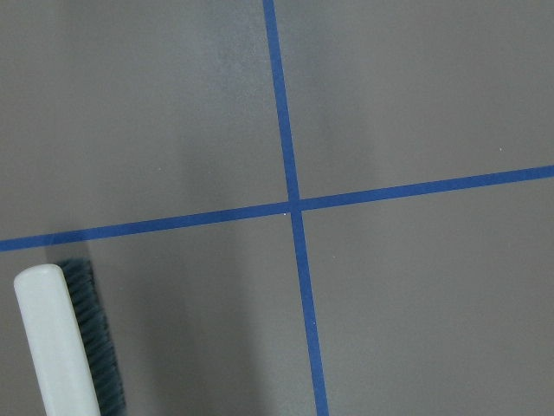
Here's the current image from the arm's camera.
distance between the spot at (307, 14) and the spot at (438, 205) (centimetres): 20.6
the spot at (525, 146) camera range (centimetres): 34.7
straight-line distance the spot at (260, 138) to the spot at (177, 303) (centimetres): 16.3
estimated depth of the spot at (185, 368) (centimetres): 34.7
